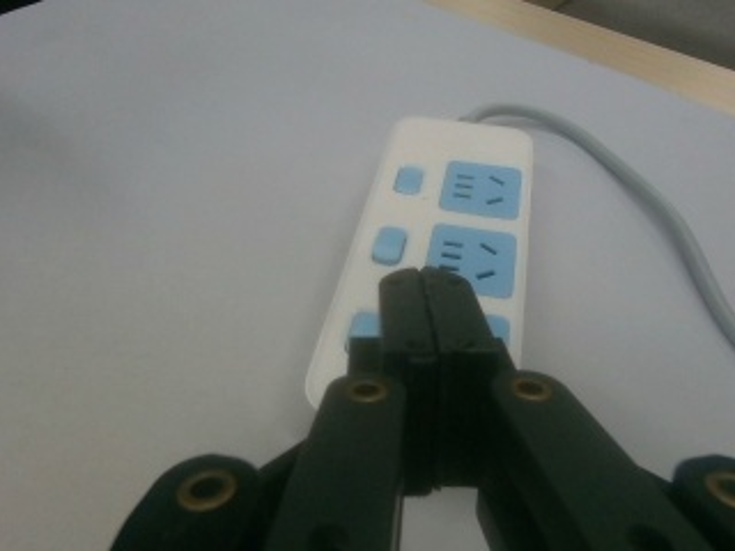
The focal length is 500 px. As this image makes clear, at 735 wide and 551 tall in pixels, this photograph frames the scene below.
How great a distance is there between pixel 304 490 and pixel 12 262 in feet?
0.838

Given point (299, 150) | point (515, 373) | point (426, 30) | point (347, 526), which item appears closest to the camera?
point (347, 526)

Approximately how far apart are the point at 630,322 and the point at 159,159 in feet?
0.858

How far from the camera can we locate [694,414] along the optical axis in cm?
18.7

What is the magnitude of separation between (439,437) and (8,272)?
0.246 meters

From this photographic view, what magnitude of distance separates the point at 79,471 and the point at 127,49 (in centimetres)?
31.5

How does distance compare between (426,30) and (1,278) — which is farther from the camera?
(426,30)

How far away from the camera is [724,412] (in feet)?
0.612

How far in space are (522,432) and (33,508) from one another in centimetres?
18.6

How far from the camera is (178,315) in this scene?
22.2 cm

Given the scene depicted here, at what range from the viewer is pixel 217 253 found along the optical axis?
0.245 m

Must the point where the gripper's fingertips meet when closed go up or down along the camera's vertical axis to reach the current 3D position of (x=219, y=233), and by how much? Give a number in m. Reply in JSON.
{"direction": "up", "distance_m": 0.028}

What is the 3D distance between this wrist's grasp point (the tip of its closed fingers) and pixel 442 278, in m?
0.014

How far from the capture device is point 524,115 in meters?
0.299

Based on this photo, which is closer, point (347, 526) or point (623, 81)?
point (347, 526)

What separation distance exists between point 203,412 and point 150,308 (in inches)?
2.34

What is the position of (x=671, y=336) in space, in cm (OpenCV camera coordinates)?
(12.9, 2.6, 20.7)

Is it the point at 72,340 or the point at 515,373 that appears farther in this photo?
the point at 72,340

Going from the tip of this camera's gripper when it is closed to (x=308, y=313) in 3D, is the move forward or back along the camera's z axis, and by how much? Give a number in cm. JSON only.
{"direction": "forward", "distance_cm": 10.9}

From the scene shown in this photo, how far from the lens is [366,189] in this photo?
10.62 inches

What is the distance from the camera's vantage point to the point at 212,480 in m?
0.060

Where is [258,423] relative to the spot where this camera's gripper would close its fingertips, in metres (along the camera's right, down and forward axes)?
(-0.052, 0.050, 0.078)

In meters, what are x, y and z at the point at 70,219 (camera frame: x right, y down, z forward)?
(-0.156, -0.030, 0.263)

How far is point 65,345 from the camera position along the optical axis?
0.215 meters

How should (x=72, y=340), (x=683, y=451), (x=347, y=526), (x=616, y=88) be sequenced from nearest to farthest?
(x=347, y=526)
(x=683, y=451)
(x=72, y=340)
(x=616, y=88)

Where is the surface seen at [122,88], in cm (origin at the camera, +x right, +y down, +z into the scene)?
(-16.5, -12.7, 33.9)

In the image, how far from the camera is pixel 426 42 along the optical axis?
0.366 m
